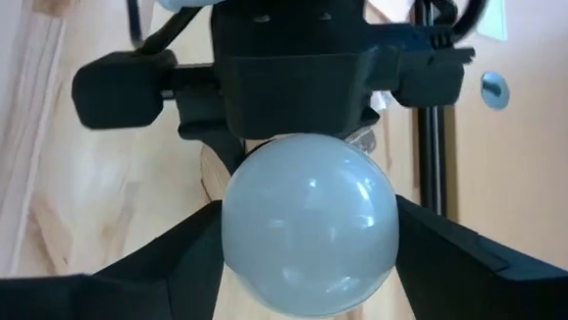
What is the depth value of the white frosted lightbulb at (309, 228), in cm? Depth: 9.0 cm.
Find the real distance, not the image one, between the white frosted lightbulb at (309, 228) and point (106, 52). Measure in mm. About 414 mm apart.
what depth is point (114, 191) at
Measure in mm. Depth: 378 mm.
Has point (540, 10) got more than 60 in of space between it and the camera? no
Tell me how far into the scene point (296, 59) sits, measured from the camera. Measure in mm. About 98 mm.
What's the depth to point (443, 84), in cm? It's roughly 16.2 cm from the lens.
